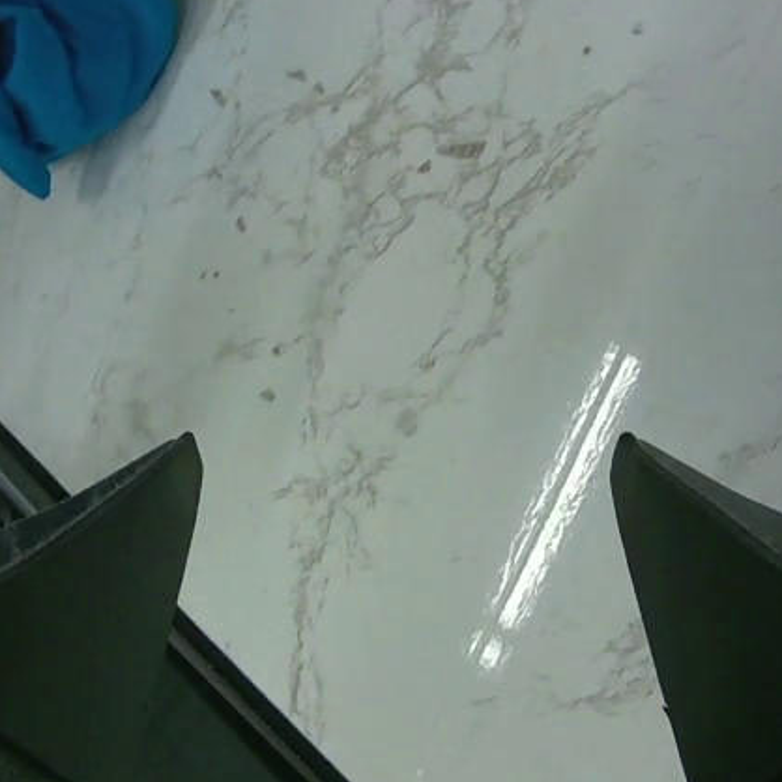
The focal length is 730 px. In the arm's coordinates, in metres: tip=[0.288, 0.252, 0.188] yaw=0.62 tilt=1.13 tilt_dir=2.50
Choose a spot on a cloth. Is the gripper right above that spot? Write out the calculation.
Cloth: at (40, 2)
Going straight down, the gripper lands at: (638, 468)
Offset right in the image ≈ -0.301 m
Offset up in the image ≈ 0.270 m
Image right, in the arm's axes = (cos(yaw), sin(yaw)) = (cos(0.62), sin(0.62)) = (0.814, 0.581)
Image up, in the arm's axes = (-sin(yaw), cos(yaw)) = (-0.581, 0.814)
Move = offset right × image right + offset up × image up = -0.301 × (0.814, 0.581) + 0.270 × (-0.581, 0.814) = (-0.402, 0.045) m
Goal = tip + move = (0.288, 0.252) + (-0.402, 0.045) = (-0.114, 0.297) m
Length of the move = √((-0.402)² + 0.045²) = 0.405 m
Lined up (within 0.02 m)? 0.405 ≥ 0.02, so no
